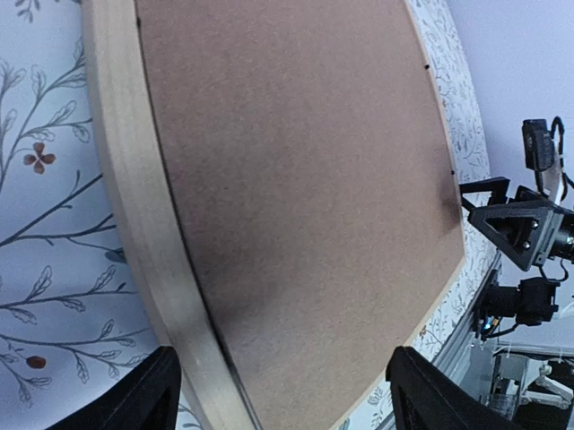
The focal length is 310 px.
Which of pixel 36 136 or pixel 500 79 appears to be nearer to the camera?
pixel 36 136

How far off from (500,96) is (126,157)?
77.3 cm

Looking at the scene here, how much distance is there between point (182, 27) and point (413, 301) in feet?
0.81

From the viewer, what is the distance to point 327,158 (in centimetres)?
16.5

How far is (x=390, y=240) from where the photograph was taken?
207 mm

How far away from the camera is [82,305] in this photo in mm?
98

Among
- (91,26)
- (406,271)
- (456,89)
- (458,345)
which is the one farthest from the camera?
(456,89)

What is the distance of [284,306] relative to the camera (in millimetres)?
138

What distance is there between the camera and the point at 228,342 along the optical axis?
0.12 meters

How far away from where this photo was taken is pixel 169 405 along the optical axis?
0.08 metres

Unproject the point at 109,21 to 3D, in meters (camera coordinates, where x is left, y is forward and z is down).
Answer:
(0.064, 0.085, -0.070)

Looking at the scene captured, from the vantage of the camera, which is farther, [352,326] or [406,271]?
[406,271]

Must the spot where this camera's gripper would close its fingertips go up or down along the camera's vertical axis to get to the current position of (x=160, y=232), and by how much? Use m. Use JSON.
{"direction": "up", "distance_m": 0.044}

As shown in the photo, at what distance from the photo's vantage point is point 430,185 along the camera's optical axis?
0.26m

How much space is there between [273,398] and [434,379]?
0.291ft

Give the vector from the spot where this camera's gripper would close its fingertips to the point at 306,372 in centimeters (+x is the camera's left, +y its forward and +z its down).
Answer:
(-1.1, 5.0, 3.2)

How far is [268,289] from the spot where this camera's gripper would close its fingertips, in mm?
43

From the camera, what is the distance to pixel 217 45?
121mm

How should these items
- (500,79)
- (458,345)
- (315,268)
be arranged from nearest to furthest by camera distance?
(315,268), (458,345), (500,79)

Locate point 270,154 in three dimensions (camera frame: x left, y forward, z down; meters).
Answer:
(0.006, 0.138, -0.026)

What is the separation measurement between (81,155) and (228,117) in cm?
6.3

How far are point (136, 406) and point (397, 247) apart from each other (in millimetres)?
195

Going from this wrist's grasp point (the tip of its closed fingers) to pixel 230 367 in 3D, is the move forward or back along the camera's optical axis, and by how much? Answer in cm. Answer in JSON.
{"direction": "forward", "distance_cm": 2.1}

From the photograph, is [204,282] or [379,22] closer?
[204,282]

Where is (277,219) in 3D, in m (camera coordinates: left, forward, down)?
(0.003, 0.138, 0.004)

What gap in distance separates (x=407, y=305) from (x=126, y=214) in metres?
0.21

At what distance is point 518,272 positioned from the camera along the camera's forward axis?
2.058 feet
